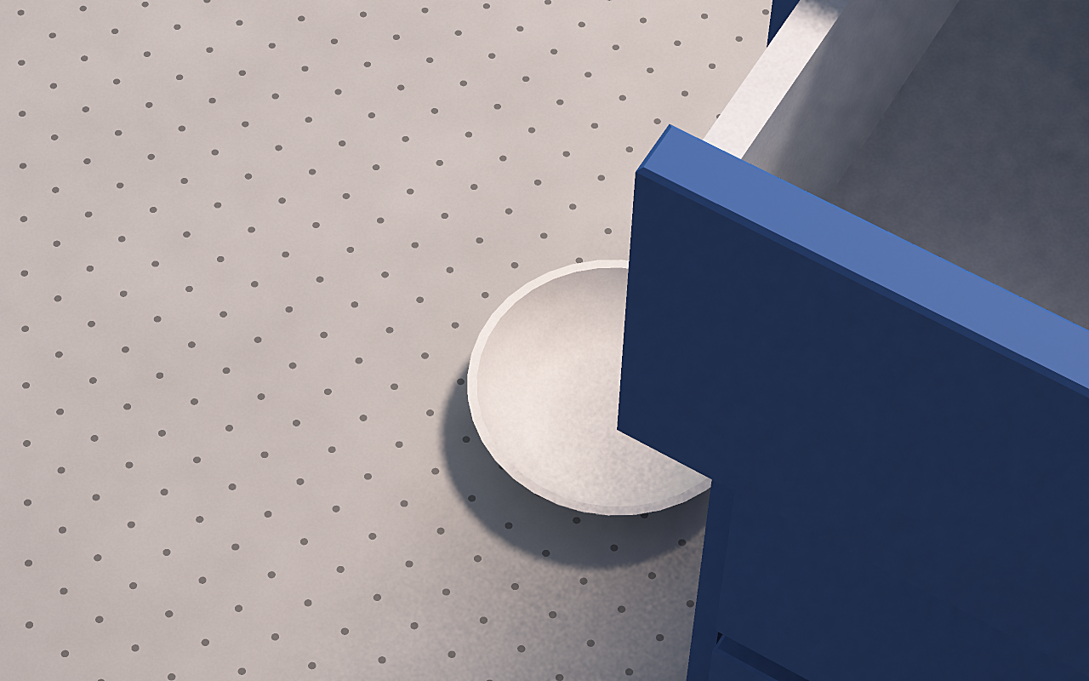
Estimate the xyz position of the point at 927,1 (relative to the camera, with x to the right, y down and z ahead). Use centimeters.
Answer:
(8.0, -7.0, 65.9)

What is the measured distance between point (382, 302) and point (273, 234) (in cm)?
4.5

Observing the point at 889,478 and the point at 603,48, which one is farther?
the point at 603,48

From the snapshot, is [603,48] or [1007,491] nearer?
[1007,491]

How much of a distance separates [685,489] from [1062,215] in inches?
12.89

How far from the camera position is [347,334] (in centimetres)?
101.8

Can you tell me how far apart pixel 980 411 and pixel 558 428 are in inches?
17.67

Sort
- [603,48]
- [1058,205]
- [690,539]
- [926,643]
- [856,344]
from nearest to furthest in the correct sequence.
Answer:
1. [856,344]
2. [1058,205]
3. [926,643]
4. [690,539]
5. [603,48]

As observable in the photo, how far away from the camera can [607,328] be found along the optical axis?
1.013 metres

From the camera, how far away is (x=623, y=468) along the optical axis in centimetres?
98.9

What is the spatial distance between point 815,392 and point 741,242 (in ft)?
0.131

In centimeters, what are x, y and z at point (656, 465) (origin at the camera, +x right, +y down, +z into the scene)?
(3.5, 3.9, 99.0)

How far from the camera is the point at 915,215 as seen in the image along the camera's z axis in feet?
2.161

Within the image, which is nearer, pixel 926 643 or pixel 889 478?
pixel 889 478

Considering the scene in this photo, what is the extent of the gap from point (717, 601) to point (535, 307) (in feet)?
0.586

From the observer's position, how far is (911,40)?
662mm

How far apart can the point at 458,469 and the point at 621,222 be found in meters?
0.107

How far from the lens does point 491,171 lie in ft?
3.450

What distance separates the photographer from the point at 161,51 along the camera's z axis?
1.075 metres

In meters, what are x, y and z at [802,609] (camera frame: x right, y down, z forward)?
(0.065, 0.068, 0.803)

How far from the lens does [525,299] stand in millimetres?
1001

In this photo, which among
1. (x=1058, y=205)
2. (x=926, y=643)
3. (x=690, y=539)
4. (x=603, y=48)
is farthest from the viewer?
(x=603, y=48)

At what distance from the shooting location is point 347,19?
1.083 meters
